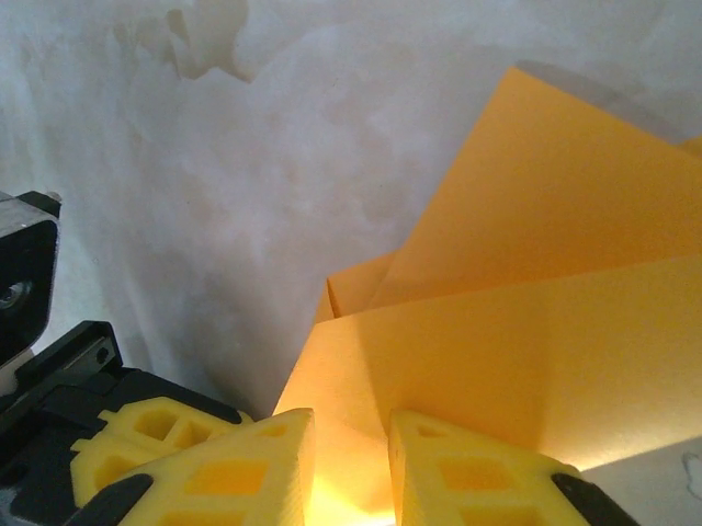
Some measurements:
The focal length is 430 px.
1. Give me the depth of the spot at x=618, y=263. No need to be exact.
~72mm
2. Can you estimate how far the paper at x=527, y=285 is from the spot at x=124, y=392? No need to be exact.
~121mm
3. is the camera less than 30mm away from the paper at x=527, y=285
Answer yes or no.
no
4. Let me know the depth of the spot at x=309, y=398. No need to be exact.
~102mm
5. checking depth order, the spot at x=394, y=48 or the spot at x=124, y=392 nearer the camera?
the spot at x=394, y=48
